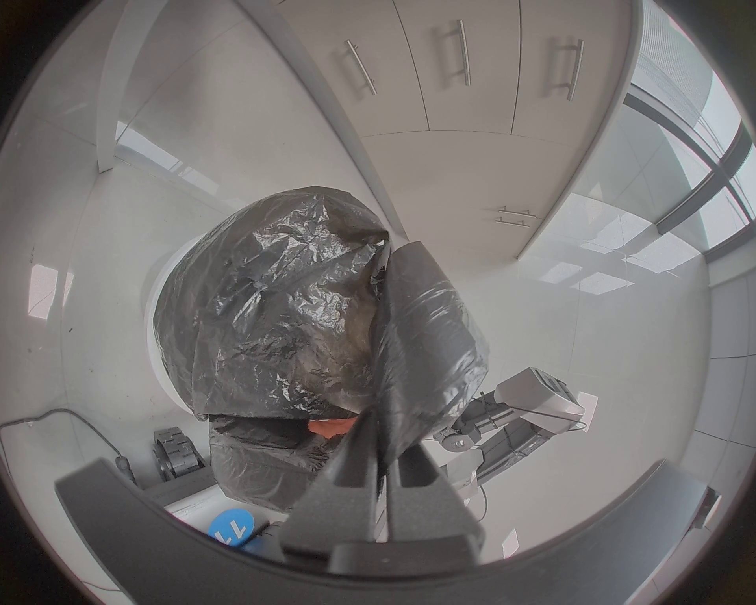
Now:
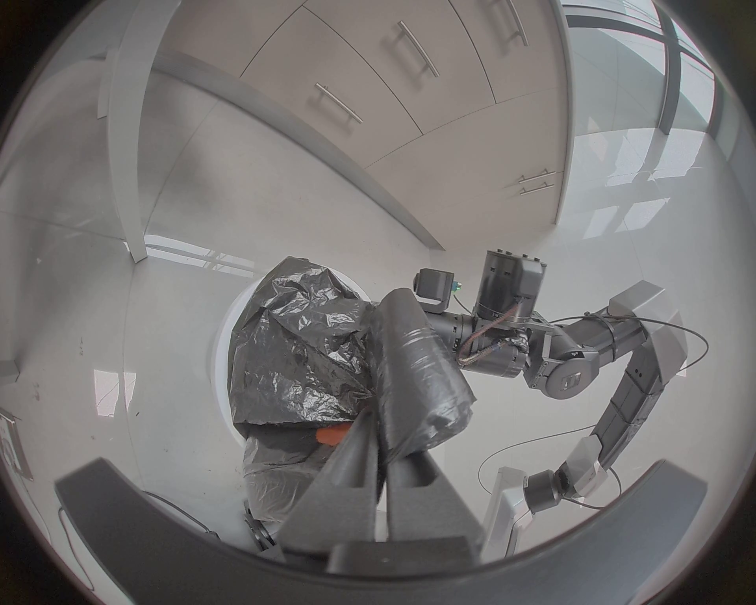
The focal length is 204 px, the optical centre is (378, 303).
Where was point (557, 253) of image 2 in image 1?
[509, 282]
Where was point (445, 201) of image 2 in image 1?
[425, 198]
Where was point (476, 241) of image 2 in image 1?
[437, 243]
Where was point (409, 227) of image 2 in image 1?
[383, 208]
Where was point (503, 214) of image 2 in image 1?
[473, 231]
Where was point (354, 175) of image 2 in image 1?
[348, 139]
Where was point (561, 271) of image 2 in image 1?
[503, 301]
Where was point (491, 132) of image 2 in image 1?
[493, 157]
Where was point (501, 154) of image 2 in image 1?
[493, 180]
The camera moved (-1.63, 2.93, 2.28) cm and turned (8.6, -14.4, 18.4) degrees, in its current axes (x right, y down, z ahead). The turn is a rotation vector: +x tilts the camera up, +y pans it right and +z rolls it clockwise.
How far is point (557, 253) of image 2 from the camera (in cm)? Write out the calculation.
In image 1: (509, 282)
Lens distortion: too large to triangulate
Depth by eye ~ 80.5 cm
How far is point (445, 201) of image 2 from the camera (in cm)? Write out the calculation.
In image 1: (425, 198)
Lens distortion: too large to triangulate
Depth by eye ~ 79.5 cm
